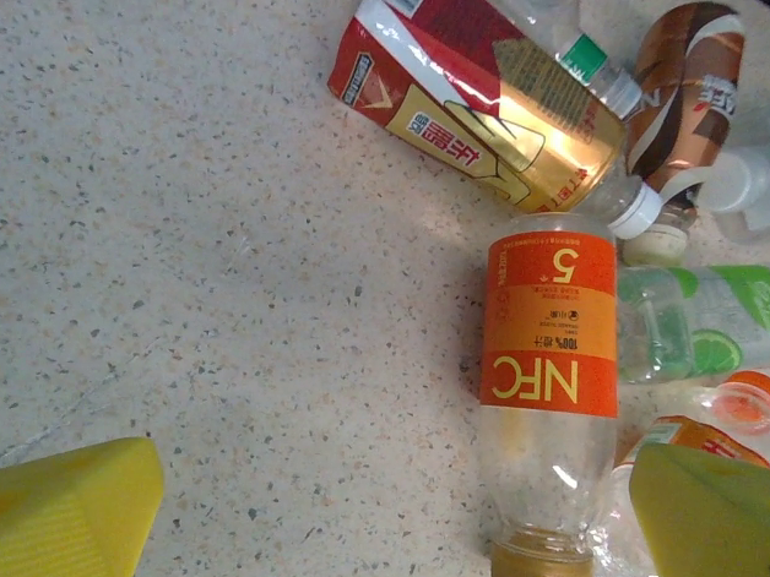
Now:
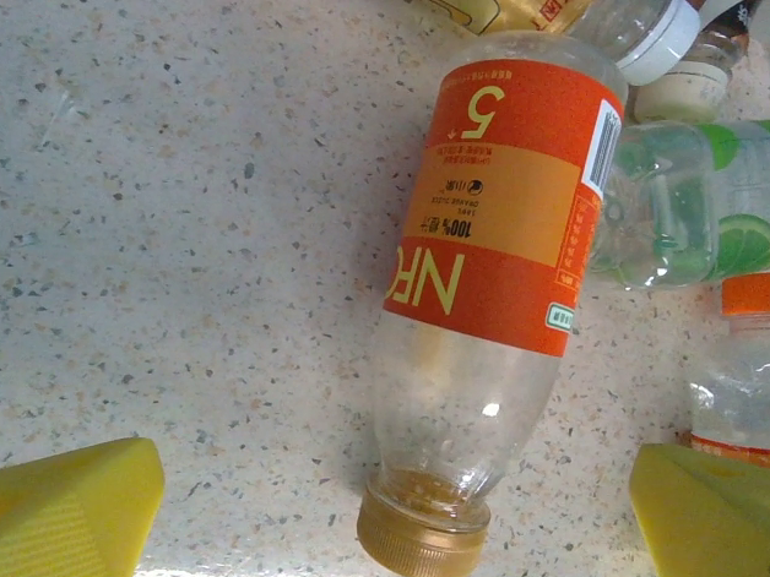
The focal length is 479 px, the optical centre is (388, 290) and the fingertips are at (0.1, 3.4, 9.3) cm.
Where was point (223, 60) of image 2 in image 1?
[344, 217]
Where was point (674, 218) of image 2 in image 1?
[661, 330]
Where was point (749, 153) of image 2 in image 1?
[707, 288]
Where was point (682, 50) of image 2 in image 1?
[652, 218]
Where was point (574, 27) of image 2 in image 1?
[580, 203]
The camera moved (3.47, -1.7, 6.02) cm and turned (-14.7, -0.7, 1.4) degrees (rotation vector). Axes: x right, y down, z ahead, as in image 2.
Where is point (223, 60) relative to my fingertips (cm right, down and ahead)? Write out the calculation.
Same point in image 1: (344, 217)
Lens distortion: small
With the camera's turn undone = (344, 217) rotated by (14.7, 0.7, -1.4) degrees = (343, 84)
Shift in x = 343 - 223 = 120 px
Pixels from centre = 343 - 388 = -45 px
Depth = (focal length * move right - pixels from centre * move ahead) / shift = (479 * 3.47 - (-45) * 6.02) / 120 = (1662.13 - (-270.9)) / 120 = 1933.03 / 120 = 16.1 cm
Right of the camera = (x - centre x) * depth / focal length = (223 - 388) * 16.1 / 479 = -5.5 cm
Down from the camera = (y - centre y) * depth / focal length = (60 - 290) * 16.1 / 479 = -7.7 cm
From the fingertips = (right, down, depth) - fingertips = (-5.5, -7.7, 16.1) - (0.1, 3.4, 9.3) = (-5.6, -11.1, 6.8) cm
Between the fingers? no
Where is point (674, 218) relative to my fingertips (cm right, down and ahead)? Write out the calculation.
Same point in image 1: (661, 330)
Lens distortion: small
With the camera's turn undone = (661, 330) rotated by (14.7, 0.7, -1.4) degrees = (672, 199)
Shift in y = 199 - 218 = -19 px
Pixels from centre = 199 - 290 = -91 px
Depth = (focal length * move down - pixels from centre * move ahead) / shift = (479 * (-1.7) - (-91) * 6.02) / (-19) = (-814.3 - (-547.82)) / (-19) = -266.48 / (-19) = 14.0 cm
Right of the camera = (x - centre x) * depth / focal length = (674 - 388) * 14.0 / 479 = 8.4 cm
Down from the camera = (y - centre y) * depth / focal length = (218 - 290) * 14.0 / 479 = -2.1 cm
From the fingertips = (right, down, depth) - fingertips = (8.4, -2.1, 14.0) - (0.1, 3.4, 9.3) = (8.3, -5.5, 4.7) cm
Between the fingers? no
